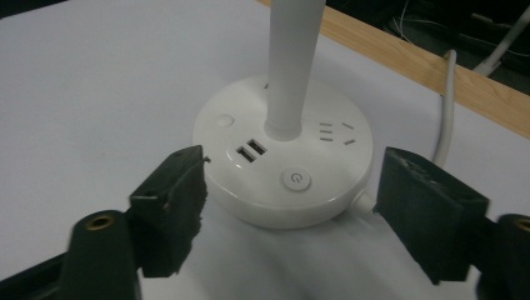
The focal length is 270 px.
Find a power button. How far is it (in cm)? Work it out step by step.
Position in the image: (296, 181)
Opposite edges: (281, 179), (310, 179)
Apparent span = 310 - 281 = 29 px
Actual span: about 1.6 cm
Depth = focal length * actual span / apparent span = 270 * 1.6 / 29 = 14.9 cm
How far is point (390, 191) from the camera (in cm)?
9.2
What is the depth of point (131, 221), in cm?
6.9
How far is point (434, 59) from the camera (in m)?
0.32
